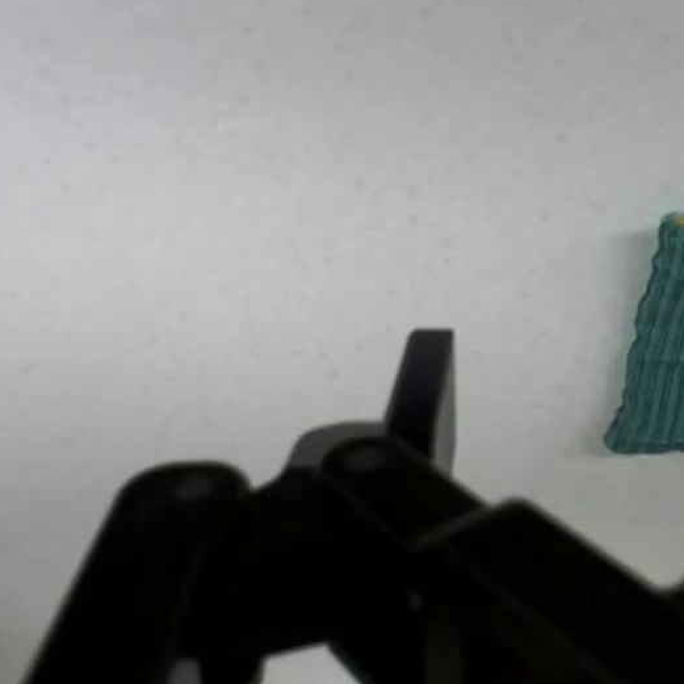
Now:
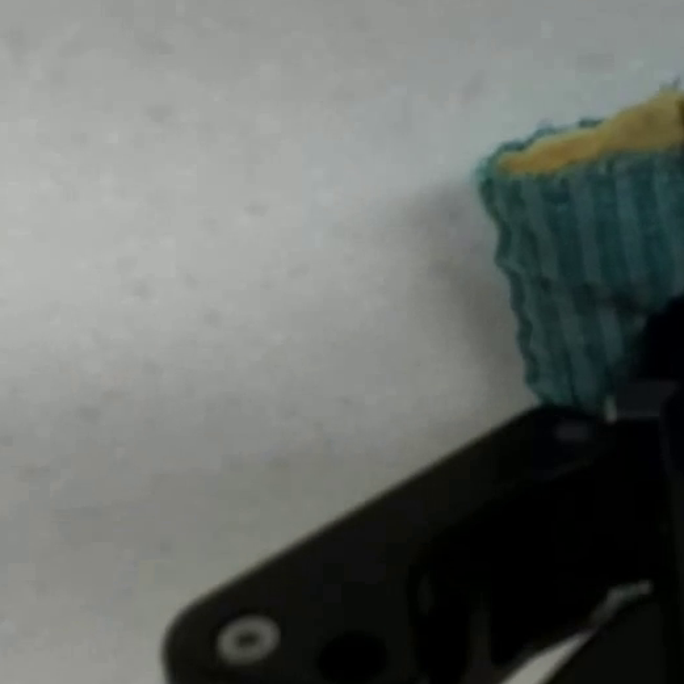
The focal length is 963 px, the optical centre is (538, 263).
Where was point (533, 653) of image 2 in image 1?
on the gripper
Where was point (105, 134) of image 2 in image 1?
[386, 224]
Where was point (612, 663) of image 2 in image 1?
on the gripper
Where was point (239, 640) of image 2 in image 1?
on the gripper
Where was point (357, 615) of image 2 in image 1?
on the gripper
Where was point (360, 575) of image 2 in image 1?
on the gripper
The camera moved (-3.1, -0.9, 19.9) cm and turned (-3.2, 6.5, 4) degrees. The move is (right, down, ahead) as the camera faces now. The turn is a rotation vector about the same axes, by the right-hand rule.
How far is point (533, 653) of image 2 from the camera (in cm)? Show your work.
In image 1: it moves with the camera, so can't triangulate
Depth: about 11.6 cm
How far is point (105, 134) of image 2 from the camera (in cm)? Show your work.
In image 1: (386, 224)
Lens distortion: small
With the camera's turn undone = (386, 224) rotated by (3.2, -6.5, -4) degrees = (266, 183)
Disparity in x = 266 - 105 = 161 px
Pixels from centre = 266 - 538 = -272 px
Depth = (focal length * move right - pixels from centre * move ahead) / disparity = (963 * (-3.1) - (-272) * 19.9) / 161 = (-2985.3 - (-5412.8)) / 161 = 2427.5 / 161 = 15.1 cm
